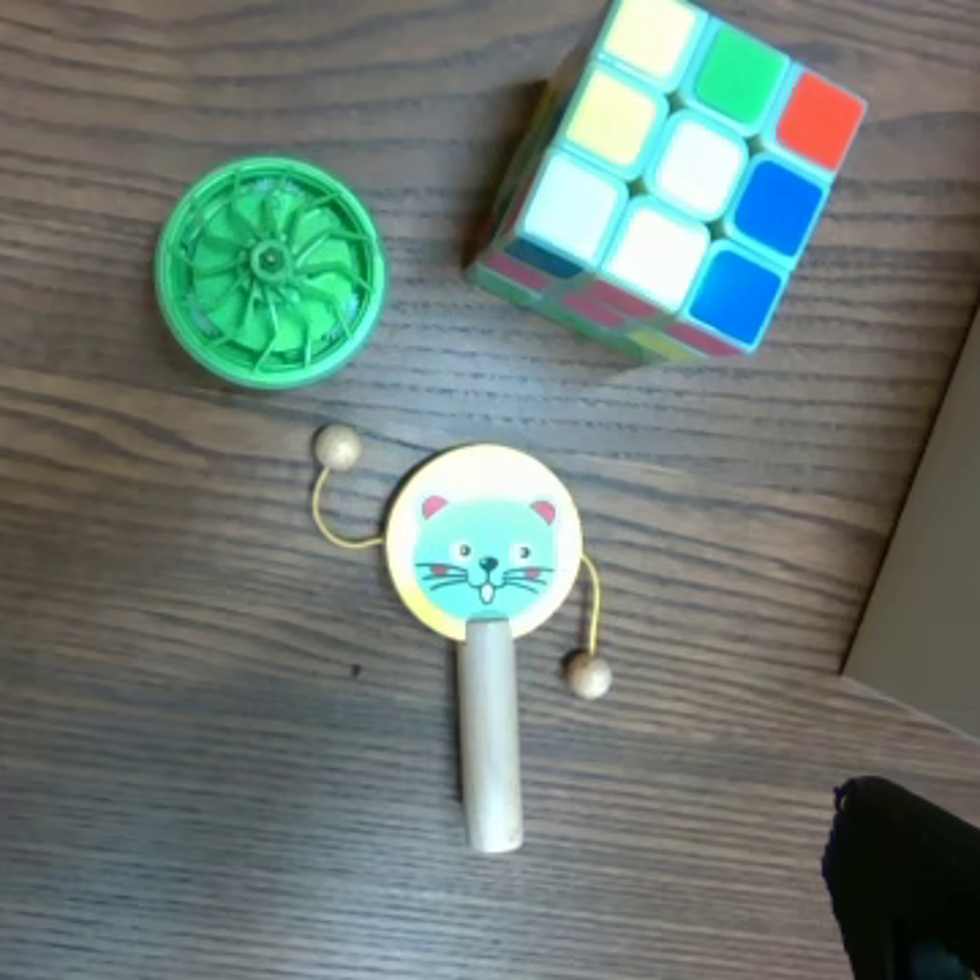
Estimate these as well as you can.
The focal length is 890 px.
Compared with the right side of the image, does the left side show less or more of the cube at pixel (662, 191)? Answer: less
Would taping a card over the left half of the image leave the cube at pixel (662, 191) mostly uncovered? Answer: yes
If a scanner bar swept this photo starting at its right side, which would it pass over later, the yellow disc at pixel (483, 534) or the green toy at pixel (270, 246)? Answer: the green toy
